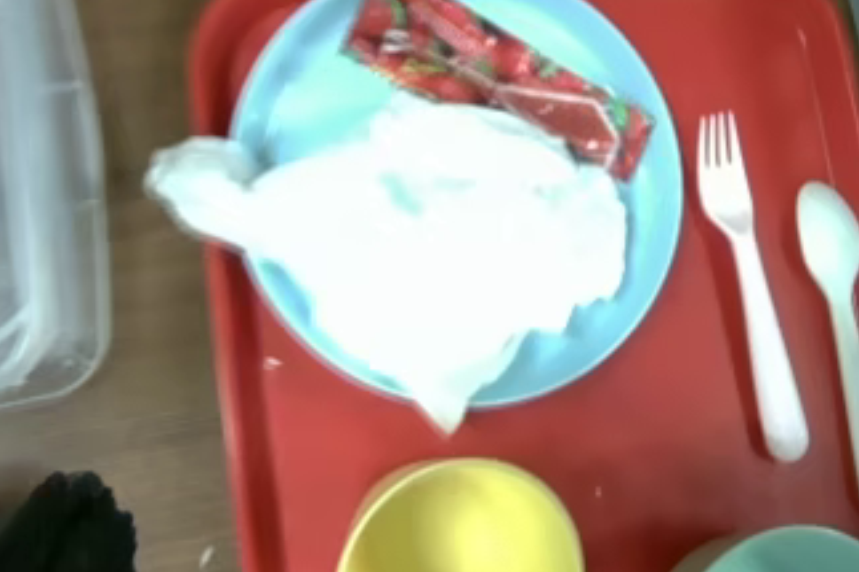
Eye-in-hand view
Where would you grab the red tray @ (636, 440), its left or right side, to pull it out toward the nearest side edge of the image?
Right.

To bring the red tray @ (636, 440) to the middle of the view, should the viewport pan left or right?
Right.

